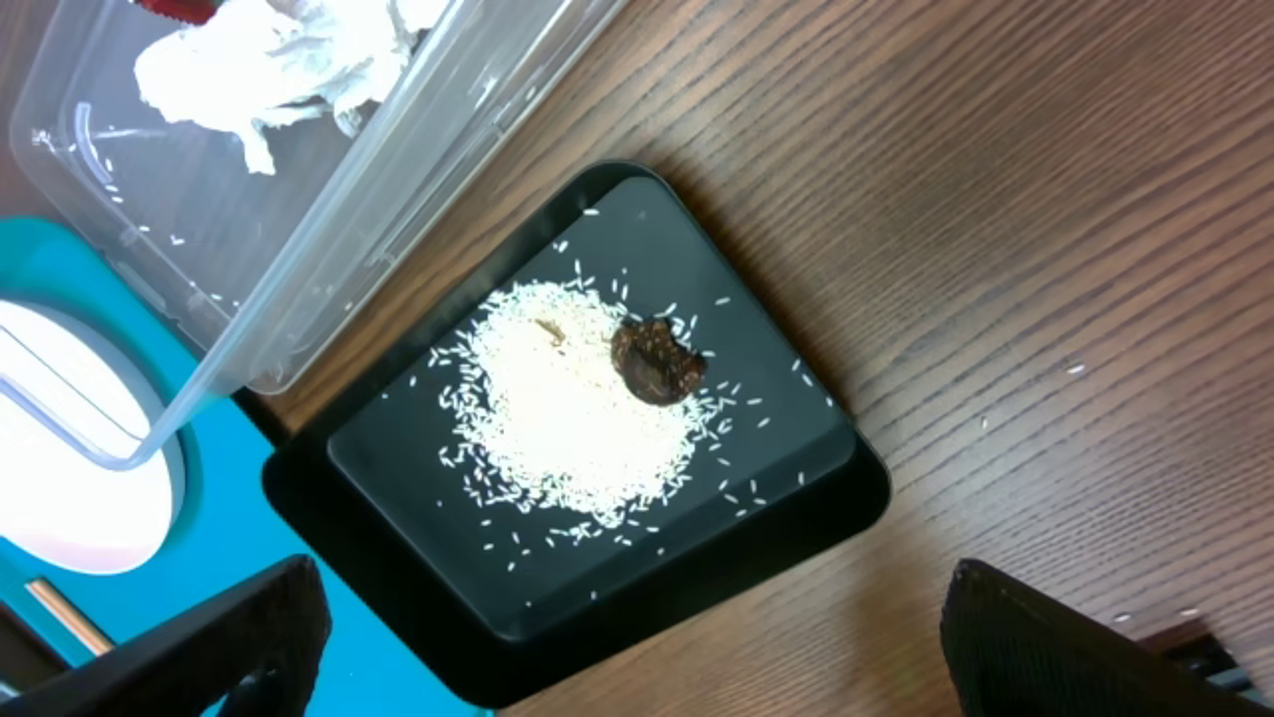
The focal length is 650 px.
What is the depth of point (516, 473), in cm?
34.4
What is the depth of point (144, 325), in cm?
35.9
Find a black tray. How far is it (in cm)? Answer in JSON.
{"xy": [506, 628], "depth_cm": 38.7}
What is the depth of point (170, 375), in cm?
37.1
